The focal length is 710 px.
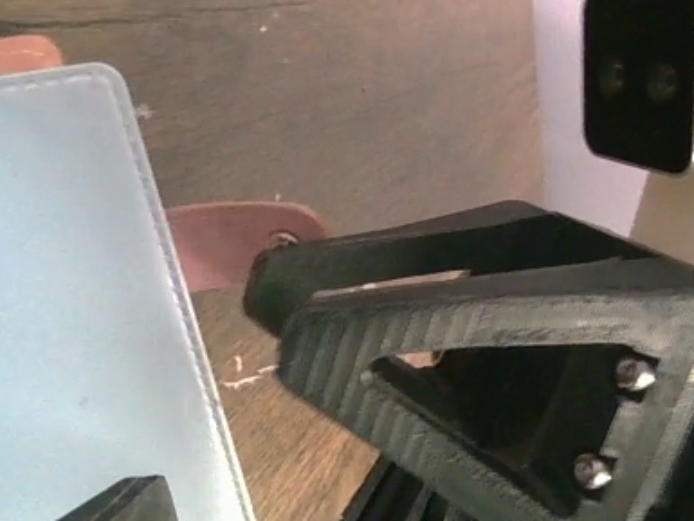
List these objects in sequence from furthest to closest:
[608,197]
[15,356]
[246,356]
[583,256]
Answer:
[608,197] > [246,356] > [583,256] > [15,356]

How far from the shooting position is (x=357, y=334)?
12.2cm

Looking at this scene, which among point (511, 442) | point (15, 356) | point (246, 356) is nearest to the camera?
point (15, 356)

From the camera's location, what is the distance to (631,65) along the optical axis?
15.7 cm

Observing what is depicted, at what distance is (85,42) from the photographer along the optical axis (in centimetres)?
15.3

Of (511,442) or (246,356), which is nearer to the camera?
(511,442)

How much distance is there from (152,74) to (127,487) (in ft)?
0.356

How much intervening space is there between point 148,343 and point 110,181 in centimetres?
2.8

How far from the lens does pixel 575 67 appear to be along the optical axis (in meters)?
0.617

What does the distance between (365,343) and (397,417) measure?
0.015 m

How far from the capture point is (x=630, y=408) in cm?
12.4

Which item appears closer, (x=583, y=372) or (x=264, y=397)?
(x=583, y=372)

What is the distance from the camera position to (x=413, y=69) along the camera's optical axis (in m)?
0.321

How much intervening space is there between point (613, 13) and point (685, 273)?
2.68 inches

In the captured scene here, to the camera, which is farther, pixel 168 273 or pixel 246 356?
pixel 246 356

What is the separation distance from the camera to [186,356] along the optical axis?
0.131 metres

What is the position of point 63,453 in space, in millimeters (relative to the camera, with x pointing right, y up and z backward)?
(-46, -31, -122)

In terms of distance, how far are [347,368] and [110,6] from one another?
0.314 ft

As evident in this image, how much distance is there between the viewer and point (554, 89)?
0.620 metres

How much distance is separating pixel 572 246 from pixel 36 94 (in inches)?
4.72

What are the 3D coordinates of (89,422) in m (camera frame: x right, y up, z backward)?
(-0.042, -0.027, -0.123)

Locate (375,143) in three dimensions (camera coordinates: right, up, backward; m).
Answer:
(0.012, 0.047, -0.284)

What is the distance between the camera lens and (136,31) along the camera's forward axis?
0.165 metres
